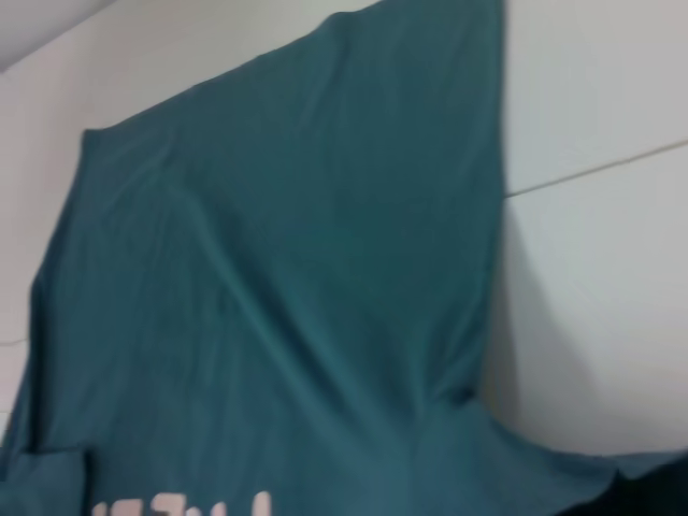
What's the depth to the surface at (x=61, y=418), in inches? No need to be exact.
About 22 inches.
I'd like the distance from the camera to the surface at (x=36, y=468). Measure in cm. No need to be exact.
Somewhere near 53 centimeters.
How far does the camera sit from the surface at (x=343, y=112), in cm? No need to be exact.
About 55 centimeters from the camera.
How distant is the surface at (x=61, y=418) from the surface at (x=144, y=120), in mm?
They're about 352 millimeters apart.
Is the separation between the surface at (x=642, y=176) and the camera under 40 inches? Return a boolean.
true
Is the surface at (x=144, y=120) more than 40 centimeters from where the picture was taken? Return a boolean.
true
